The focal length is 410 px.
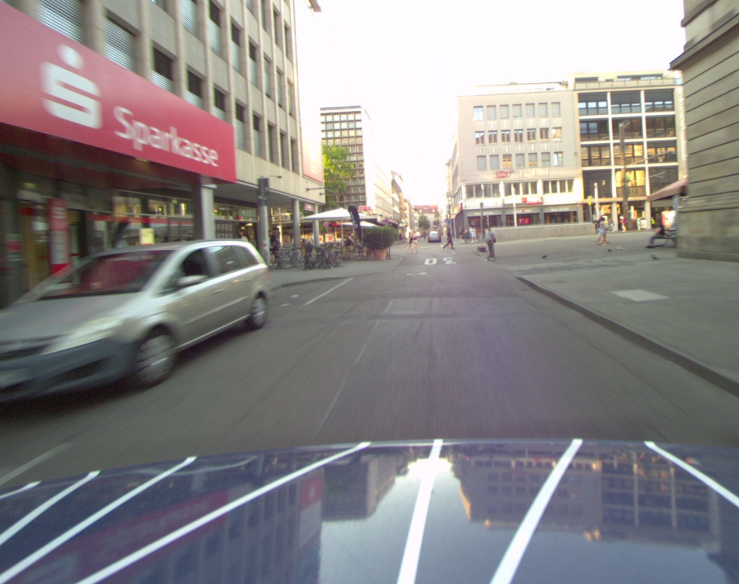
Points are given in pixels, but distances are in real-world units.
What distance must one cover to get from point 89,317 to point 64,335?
0.36m

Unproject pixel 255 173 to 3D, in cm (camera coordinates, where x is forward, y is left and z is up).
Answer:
(1920, 500, 540)

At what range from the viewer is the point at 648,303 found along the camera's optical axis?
7120 millimetres

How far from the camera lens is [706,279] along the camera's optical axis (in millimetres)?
8484

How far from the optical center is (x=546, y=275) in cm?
1286

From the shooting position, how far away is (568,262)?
1566 centimetres

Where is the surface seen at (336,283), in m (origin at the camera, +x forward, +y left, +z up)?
(15.08, 1.05, 0.37)

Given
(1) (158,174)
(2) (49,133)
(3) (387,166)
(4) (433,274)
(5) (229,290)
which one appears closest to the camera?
(5) (229,290)

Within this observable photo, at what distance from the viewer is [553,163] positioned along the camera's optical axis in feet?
157

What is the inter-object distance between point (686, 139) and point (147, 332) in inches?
587

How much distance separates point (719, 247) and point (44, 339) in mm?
14130

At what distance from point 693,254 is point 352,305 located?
34.8ft

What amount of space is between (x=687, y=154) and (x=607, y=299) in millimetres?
7550

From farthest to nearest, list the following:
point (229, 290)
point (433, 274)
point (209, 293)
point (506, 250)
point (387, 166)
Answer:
point (387, 166) > point (506, 250) > point (433, 274) > point (229, 290) > point (209, 293)

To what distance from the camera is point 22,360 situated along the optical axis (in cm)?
446

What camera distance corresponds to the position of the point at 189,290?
5.70 meters

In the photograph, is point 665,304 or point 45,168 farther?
point 45,168

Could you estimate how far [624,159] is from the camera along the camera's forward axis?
137 feet

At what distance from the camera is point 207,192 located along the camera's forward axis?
15.8 metres

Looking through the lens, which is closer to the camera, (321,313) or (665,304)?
(665,304)

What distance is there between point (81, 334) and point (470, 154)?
50.8 metres

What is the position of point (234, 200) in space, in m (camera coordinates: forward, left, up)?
(24.63, 7.44, 5.31)

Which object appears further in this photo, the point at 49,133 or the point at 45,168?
the point at 45,168
